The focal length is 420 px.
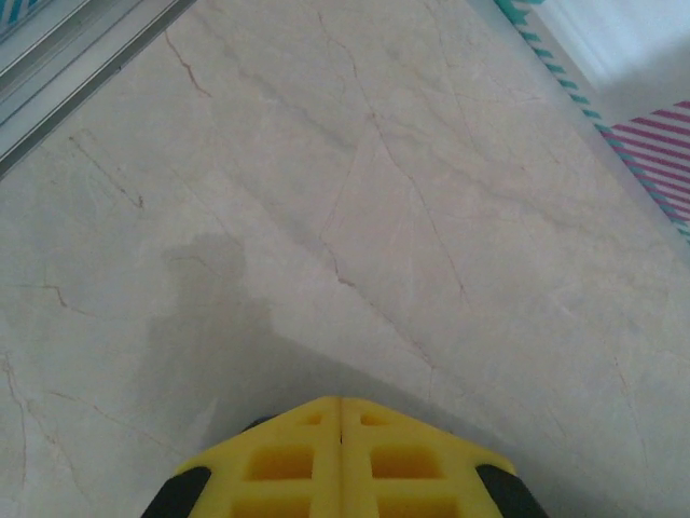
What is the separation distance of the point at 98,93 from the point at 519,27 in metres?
0.224

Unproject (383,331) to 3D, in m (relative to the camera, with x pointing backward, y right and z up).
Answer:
(-0.207, 0.022, -0.035)

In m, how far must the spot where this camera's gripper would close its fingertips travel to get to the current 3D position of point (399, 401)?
0.125

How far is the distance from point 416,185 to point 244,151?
0.280ft

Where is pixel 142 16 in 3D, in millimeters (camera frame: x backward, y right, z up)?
(-179, -84, 104)

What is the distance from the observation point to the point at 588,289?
24.4 cm

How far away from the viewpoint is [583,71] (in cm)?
24.6

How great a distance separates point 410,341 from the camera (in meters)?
0.211

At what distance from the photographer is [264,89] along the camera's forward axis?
0.624ft

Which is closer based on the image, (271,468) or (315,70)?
(271,468)

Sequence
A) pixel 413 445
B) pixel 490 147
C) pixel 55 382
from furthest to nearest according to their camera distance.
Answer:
pixel 490 147
pixel 55 382
pixel 413 445

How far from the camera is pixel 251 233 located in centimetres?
18.8

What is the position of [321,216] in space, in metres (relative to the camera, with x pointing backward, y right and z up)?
(-0.198, -0.008, 0.021)

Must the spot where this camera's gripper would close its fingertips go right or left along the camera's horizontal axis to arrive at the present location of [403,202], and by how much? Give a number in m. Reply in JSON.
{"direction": "right", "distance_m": 0.031}

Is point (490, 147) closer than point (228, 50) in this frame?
No

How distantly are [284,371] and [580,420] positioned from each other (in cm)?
17.7

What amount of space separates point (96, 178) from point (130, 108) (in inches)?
1.27

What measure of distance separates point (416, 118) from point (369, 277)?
84 millimetres

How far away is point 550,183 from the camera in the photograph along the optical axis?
237mm

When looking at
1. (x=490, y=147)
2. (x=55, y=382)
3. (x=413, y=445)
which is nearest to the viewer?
(x=413, y=445)

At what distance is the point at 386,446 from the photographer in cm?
7.1

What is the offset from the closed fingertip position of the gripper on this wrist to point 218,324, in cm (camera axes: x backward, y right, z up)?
(-9.1, -5.3, 0.7)

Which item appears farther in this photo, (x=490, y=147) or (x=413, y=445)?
(x=490, y=147)

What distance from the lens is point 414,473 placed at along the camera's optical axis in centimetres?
7.3

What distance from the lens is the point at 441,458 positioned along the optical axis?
0.067 meters

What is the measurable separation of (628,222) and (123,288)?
27.8 cm

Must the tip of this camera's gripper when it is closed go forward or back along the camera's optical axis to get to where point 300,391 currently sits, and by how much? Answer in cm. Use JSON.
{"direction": "forward", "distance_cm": 10.2}
